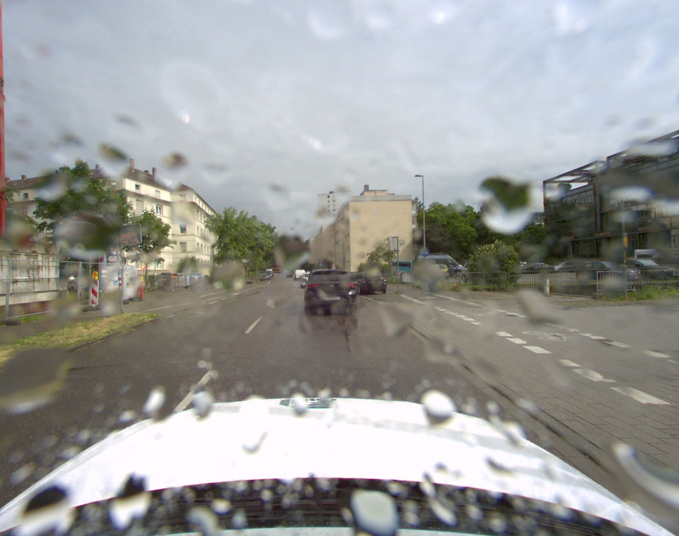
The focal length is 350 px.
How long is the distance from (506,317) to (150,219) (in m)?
32.4

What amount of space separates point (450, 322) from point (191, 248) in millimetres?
57587

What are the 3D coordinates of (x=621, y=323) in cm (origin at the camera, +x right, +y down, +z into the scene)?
(655, 130, 897)

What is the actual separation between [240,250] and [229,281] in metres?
5.11

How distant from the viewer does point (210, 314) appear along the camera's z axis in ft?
39.6

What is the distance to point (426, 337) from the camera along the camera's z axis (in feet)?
24.1

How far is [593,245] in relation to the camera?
5979 centimetres

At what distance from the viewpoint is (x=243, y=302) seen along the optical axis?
16.8 metres

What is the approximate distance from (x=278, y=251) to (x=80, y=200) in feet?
182

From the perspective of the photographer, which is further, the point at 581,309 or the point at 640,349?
the point at 581,309

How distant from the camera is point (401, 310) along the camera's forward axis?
1222 cm

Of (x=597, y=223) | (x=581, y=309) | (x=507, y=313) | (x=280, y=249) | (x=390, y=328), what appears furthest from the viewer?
(x=280, y=249)

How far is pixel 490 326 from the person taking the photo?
337 inches

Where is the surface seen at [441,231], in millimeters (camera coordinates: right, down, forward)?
(18951, -6888, 68766)

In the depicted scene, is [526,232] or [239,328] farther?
[526,232]

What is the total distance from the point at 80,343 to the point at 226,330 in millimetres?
3274

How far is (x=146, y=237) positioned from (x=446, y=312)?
2975 centimetres

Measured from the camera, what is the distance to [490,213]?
242 feet

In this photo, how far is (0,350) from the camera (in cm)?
624

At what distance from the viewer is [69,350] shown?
22.1ft

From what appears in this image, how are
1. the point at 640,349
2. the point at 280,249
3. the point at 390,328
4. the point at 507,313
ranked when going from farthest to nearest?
the point at 280,249 → the point at 507,313 → the point at 390,328 → the point at 640,349

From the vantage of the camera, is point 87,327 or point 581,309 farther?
point 581,309

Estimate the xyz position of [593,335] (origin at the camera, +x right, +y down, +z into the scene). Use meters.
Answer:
(5.04, 1.33, 7.61)
